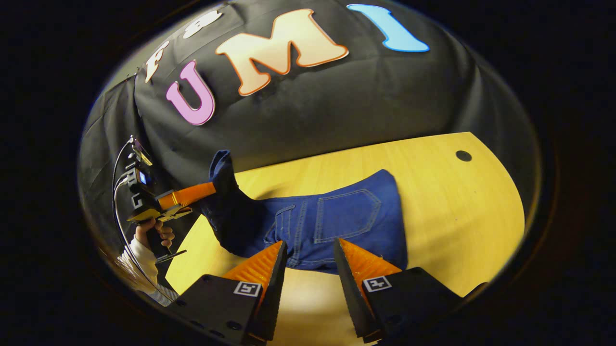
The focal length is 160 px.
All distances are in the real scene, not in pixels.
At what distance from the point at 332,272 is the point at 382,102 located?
1.664ft

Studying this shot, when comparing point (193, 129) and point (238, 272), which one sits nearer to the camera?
point (238, 272)

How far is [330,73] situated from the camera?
34.6 cm

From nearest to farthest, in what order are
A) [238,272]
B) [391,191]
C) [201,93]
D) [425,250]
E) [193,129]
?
1. [238,272]
2. [425,250]
3. [391,191]
4. [201,93]
5. [193,129]

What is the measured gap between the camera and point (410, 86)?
319mm

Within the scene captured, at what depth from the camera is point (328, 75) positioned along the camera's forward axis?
35.1 cm

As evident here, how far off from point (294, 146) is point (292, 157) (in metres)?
0.055

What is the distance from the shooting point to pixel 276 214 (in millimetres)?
378

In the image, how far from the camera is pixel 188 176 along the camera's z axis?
0.721m

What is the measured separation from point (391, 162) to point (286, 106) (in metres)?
0.374

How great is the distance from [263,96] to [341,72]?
258 mm

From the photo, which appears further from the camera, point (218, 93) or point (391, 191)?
point (218, 93)

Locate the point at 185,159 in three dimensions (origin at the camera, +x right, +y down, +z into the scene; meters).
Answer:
(-0.668, -0.107, 0.632)

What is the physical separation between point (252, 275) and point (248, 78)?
0.541 m

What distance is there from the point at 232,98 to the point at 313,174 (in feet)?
1.354

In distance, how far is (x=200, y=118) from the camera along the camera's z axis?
468 millimetres

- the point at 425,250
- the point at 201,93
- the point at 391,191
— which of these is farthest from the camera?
the point at 201,93

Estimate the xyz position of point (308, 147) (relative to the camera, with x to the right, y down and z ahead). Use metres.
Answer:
(0.000, -0.118, 0.543)

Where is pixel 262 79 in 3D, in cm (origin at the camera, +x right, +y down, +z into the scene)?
(-14.2, -34.1, 37.1)

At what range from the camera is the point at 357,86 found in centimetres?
36.3

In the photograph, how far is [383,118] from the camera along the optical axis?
41.9 cm

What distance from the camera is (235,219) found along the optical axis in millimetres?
339

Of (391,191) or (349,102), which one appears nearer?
(391,191)
